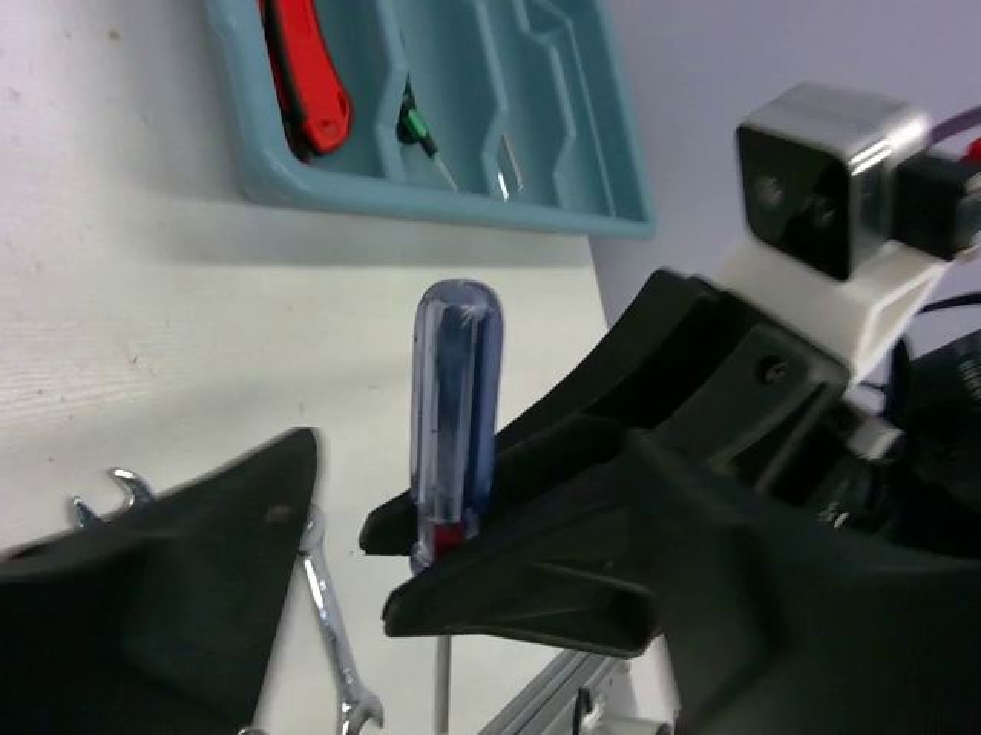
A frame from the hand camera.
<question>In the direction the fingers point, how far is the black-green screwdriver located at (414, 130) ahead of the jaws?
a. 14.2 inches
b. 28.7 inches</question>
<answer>a</answer>
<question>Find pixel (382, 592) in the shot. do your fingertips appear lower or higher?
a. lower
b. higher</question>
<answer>b</answer>
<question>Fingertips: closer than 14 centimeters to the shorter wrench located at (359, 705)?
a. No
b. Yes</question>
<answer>a</answer>
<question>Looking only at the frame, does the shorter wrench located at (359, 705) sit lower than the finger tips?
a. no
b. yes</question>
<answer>b</answer>
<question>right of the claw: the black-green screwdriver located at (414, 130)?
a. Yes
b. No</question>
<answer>b</answer>
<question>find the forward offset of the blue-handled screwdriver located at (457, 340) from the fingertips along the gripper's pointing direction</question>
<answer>0.4 inches</answer>
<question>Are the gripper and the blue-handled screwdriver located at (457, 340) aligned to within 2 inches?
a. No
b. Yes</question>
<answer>b</answer>
